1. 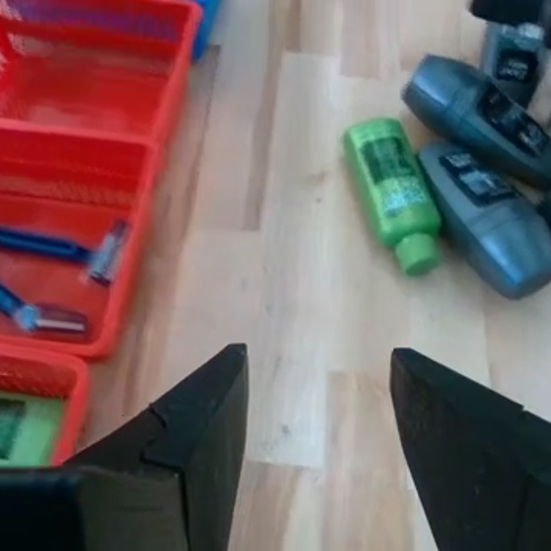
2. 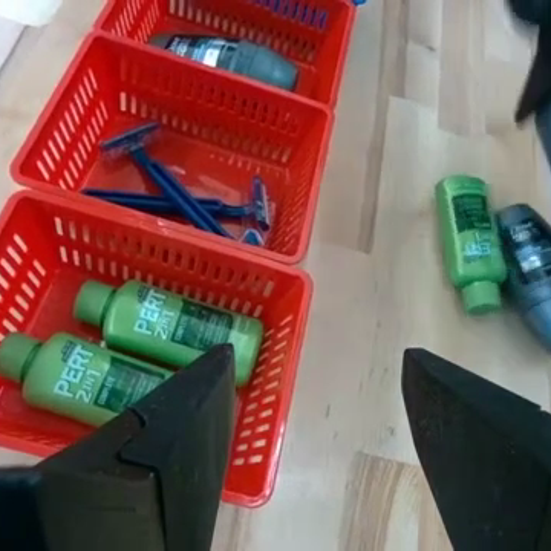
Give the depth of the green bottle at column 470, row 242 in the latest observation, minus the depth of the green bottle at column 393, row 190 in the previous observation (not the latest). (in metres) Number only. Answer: 0.052
